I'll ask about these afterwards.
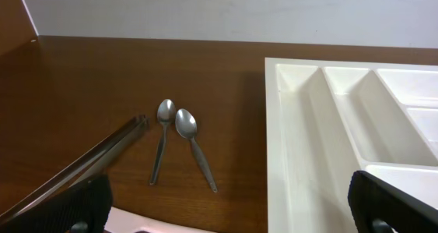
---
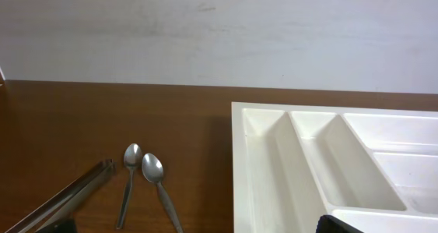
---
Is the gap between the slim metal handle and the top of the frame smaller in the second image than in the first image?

No

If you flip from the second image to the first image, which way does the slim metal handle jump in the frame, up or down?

Up

